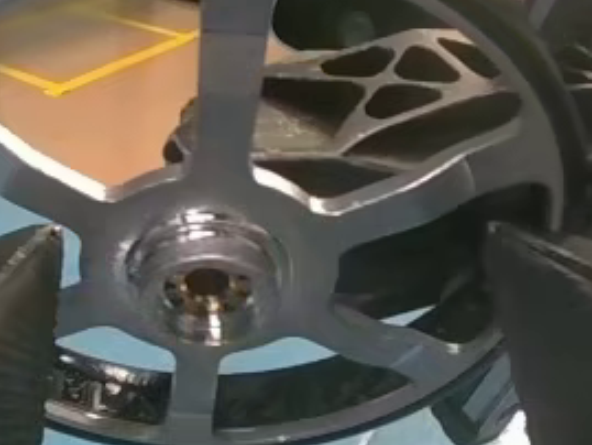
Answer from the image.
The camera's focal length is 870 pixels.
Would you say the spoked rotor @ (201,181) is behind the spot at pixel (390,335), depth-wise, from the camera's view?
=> no
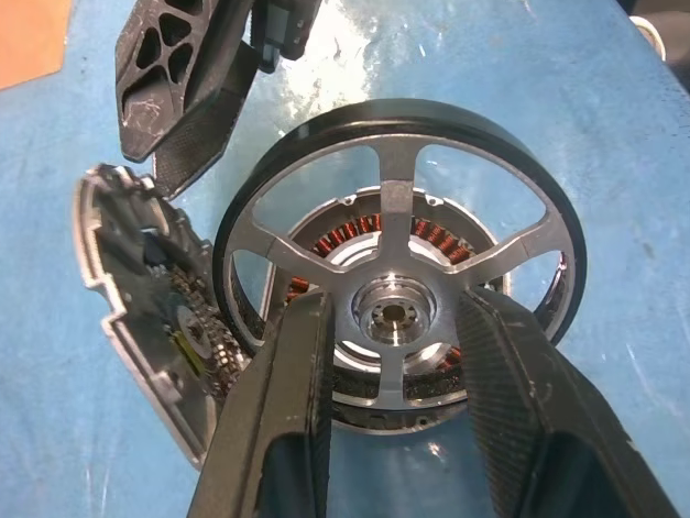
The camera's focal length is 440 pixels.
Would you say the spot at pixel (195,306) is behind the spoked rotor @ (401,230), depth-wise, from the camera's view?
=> yes
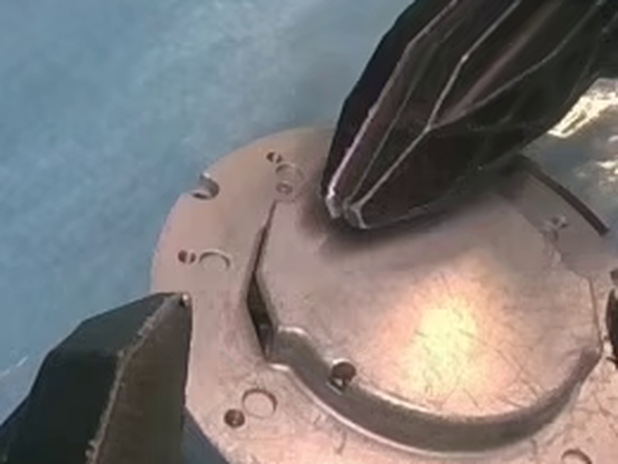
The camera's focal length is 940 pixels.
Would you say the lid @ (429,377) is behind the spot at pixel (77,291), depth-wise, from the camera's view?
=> no
